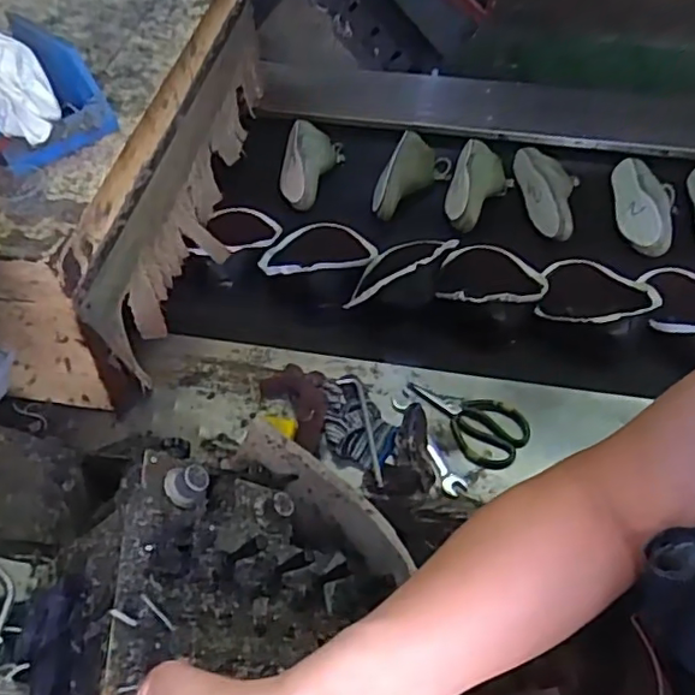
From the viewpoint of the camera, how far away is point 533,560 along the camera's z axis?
0.40 metres

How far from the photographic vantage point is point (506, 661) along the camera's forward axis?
0.40 meters

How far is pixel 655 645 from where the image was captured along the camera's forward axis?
403 mm

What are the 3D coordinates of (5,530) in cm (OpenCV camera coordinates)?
(-40.1, 21.5, 78.7)

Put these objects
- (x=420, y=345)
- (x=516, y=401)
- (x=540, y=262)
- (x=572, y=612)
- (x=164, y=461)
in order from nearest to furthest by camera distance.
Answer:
(x=572, y=612) → (x=164, y=461) → (x=516, y=401) → (x=420, y=345) → (x=540, y=262)

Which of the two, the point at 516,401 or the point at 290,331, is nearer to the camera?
the point at 516,401

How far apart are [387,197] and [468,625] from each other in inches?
37.72

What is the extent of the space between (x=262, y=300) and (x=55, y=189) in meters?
0.36

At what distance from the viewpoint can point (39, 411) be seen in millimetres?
970

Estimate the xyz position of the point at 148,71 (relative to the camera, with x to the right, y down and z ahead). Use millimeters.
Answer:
(-294, -408, 993)

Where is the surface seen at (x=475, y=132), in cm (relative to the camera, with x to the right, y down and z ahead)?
(25.6, -42.9, 134.2)

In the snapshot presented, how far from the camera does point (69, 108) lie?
864 mm

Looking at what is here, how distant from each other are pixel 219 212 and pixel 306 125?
0.952 ft

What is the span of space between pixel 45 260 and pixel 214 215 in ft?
1.71

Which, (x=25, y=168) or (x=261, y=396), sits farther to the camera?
(x=261, y=396)

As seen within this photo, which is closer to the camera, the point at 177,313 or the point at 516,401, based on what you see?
the point at 516,401

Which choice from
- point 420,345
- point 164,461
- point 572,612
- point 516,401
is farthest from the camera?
point 420,345

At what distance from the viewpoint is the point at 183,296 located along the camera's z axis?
3.543 ft

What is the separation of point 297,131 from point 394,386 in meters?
0.65

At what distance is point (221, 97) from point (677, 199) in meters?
0.84

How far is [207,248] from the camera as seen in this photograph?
1090mm

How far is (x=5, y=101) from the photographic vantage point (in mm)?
764

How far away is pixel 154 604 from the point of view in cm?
64.2
